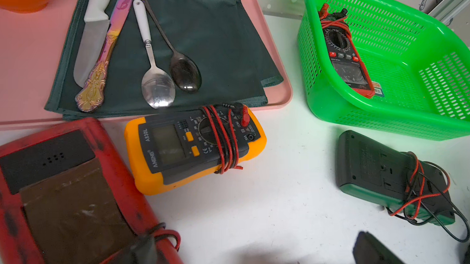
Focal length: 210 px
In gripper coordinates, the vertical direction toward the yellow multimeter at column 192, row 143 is down.
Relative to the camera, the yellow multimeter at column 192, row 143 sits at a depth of 20.9 centimeters.
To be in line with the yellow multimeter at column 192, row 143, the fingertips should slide 6.3 centimeters left.
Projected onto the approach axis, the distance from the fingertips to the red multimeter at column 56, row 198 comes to 5.6 centimeters.
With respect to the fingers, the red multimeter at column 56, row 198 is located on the left.
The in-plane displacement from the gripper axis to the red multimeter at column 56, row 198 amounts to 15.2 centimeters left and 3.3 centimeters down.
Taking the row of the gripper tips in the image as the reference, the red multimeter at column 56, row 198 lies above it.
